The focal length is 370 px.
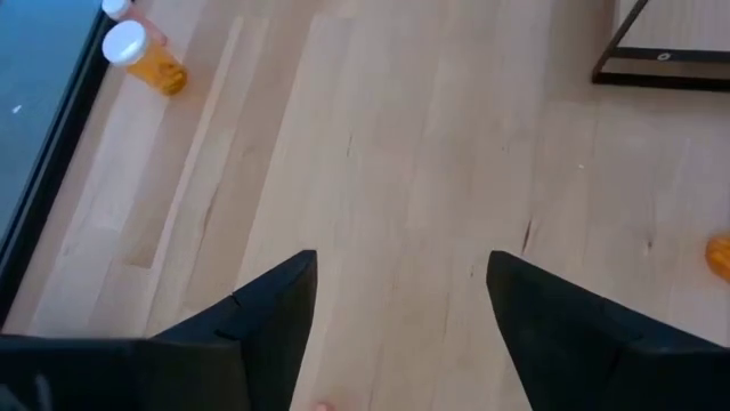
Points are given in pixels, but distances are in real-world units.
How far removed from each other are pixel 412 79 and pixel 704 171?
0.813 feet

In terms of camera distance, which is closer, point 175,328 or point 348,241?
point 175,328

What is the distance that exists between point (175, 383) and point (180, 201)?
1.198ft

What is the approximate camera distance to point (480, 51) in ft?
1.130

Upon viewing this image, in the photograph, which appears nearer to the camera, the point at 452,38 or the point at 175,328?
the point at 175,328

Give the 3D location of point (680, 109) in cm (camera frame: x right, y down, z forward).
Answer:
(25.4, -8.2, 29.8)

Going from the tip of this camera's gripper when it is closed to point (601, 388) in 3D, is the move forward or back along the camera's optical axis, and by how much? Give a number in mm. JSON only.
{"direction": "back", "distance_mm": 47}

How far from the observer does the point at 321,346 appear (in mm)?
307

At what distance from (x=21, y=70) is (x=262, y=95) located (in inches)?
12.80

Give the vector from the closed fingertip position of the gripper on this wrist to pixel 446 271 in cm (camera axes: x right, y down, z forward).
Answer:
(5.4, 3.2, 19.3)

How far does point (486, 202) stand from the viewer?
0.310 metres

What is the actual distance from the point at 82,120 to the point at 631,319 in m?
0.525

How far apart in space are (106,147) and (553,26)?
474 millimetres

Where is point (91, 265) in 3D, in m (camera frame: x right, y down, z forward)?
(-0.281, 0.057, 0.370)

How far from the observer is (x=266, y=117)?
37.3 centimetres

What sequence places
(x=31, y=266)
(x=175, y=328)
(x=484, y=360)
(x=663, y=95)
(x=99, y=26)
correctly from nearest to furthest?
(x=175, y=328), (x=484, y=360), (x=663, y=95), (x=31, y=266), (x=99, y=26)

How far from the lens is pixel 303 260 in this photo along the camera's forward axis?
9.9cm

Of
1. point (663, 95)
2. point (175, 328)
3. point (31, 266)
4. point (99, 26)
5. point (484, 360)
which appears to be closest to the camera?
point (175, 328)

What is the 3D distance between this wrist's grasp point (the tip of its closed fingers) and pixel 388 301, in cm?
20.4

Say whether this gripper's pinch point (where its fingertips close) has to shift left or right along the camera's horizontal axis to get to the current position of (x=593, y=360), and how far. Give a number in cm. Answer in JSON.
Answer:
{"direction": "right", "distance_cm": 3.0}

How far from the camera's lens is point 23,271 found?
0.384 metres

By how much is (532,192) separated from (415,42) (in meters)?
0.182

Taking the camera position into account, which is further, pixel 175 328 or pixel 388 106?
pixel 388 106

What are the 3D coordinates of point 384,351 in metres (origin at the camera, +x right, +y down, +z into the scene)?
(0.013, 0.114, 0.297)

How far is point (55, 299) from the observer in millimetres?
369

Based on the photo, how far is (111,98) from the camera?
1.376 feet

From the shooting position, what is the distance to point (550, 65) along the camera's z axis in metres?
0.328
